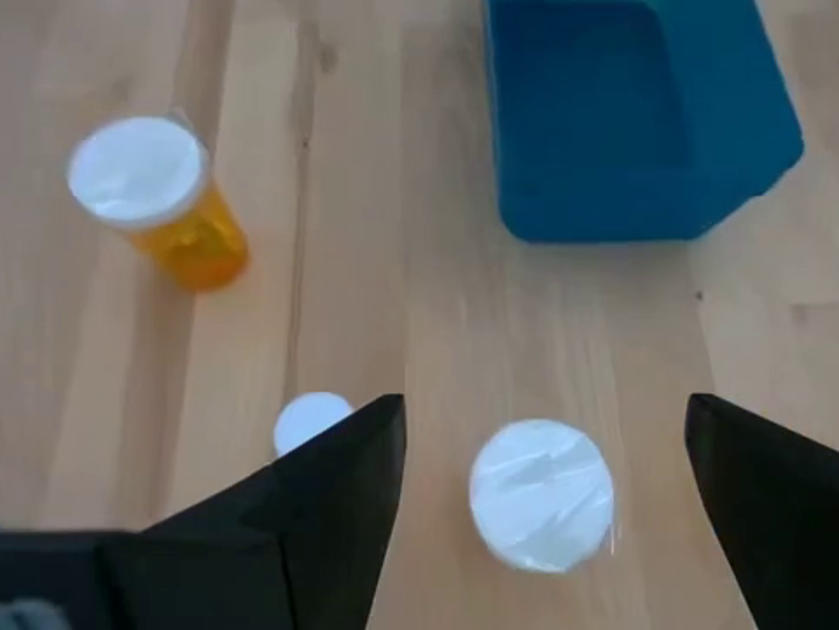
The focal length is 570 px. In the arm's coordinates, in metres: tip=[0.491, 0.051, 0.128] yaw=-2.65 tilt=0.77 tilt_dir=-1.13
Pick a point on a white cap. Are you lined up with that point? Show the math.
White cap: pixel (540, 496)
Where the gripper would land if lowered vertically: (513, 468)
Offset right in the image ~ 0.008 m
Offset up in the image ~ -0.008 m
Image right, in the arm's axes = (cos(yaw), sin(yaw)) = (cos(-2.65), sin(-2.65)) = (-0.882, -0.472)
Image up, in the arm's axes = (-sin(yaw), cos(yaw)) = (0.472, -0.882)
Move = offset right * image right + offset up * image up = 0.008 * (-0.882, -0.472) + (-0.008) * (0.472, -0.882) = (-0.011, 0.003) m
Goal = tip + move = (0.491, 0.051) + (-0.011, 0.003) = (0.480, 0.054) m
Length of the move = sqrt((-0.011)**2 + 0.003**2) = 0.011 m
Lined up (within 0.02 m)? 0.011 < 0.02, so yes
